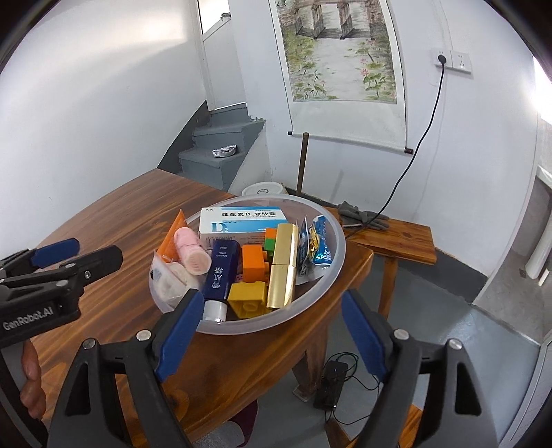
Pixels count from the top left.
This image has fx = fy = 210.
### How do the bench @ column 407, row 244 and the gold box @ column 283, row 265 compare, which is closer to the camera?
the gold box

### Is the orange pouch @ column 171, row 241 further back in the scene than the grey glove @ column 362, row 215? Reply YES or NO.
NO

### closer one? the pink roll @ column 191, row 251 / the wooden table @ column 114, row 214
the pink roll

### Who's farther from the camera here, the spot at pixel column 441, row 271 or the dark blue tube @ column 220, row 272?
the spot at pixel column 441, row 271

### Straight-line distance, the dark blue tube @ column 220, row 272 to the bench @ column 407, row 244?
72.8 cm

### Given 9.2 cm, is the orange block @ column 253, row 263 nearer the camera than that? Reply YES or NO.
NO

### I'd like the distance from the camera to the spot at pixel column 105, row 233.
40.2 cm

